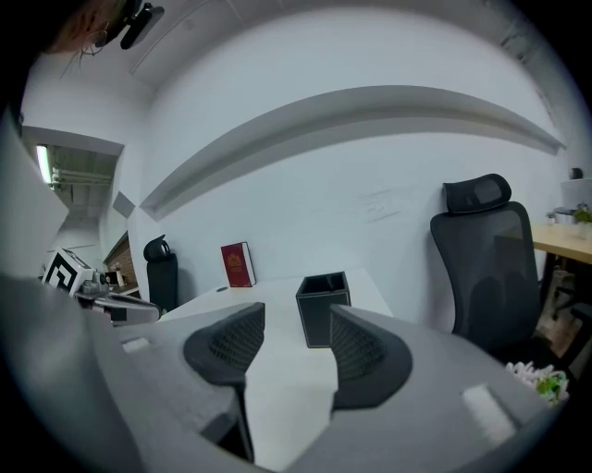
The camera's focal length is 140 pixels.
<question>Looking at this photo, would you say the spot at 419,159 is nearer to the camera than the pen holder at 323,309? Reply YES or NO.</question>
<answer>NO</answer>
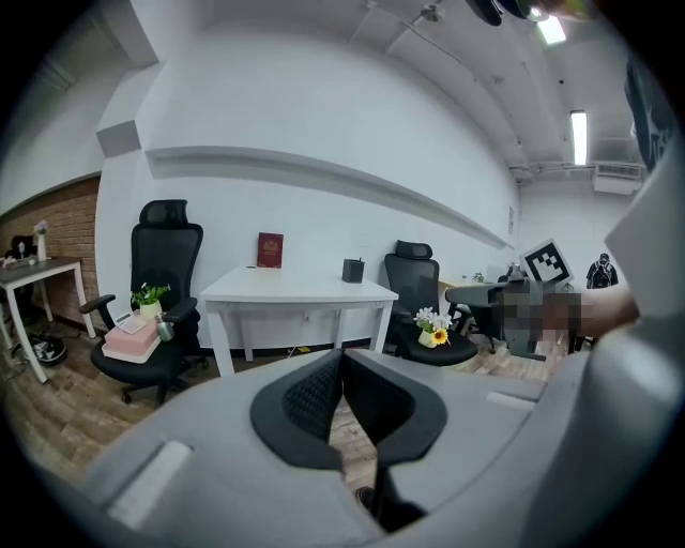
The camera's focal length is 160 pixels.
<question>Looking at this photo, would you say the spot at 462,364 is nearer to the camera than the white table at 300,286? Reply YES or NO.</question>
<answer>NO</answer>
